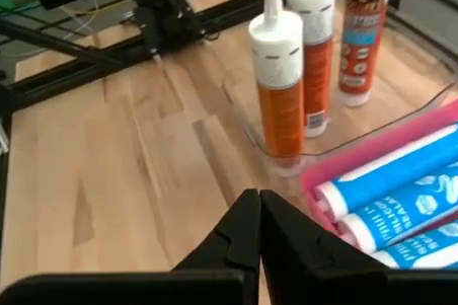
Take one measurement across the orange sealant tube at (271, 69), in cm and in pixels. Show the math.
Actual size ≈ 4.5 cm
Endpoints: (254, 69), (301, 69)
Size in the image = 301 - 254 = 47 px
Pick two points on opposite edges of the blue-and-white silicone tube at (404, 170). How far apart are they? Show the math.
Actual size ≈ 4.0 cm
Endpoints: (395, 150), (410, 182)
Size in the image = √((410 - 395)² + (182 - 150)²) = 35 px
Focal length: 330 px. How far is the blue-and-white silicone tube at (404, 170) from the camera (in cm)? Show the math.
Depth = focal length × actual size / size in the image = 330 × 4.0 / 35 = 37.7 cm
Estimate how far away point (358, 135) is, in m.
0.47
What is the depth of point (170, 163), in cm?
49.8
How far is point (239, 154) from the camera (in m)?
0.49
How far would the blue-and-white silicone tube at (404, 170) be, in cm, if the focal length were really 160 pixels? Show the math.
Depth = focal length × actual size / size in the image = 160 × 4.0 / 35 = 18.3 cm
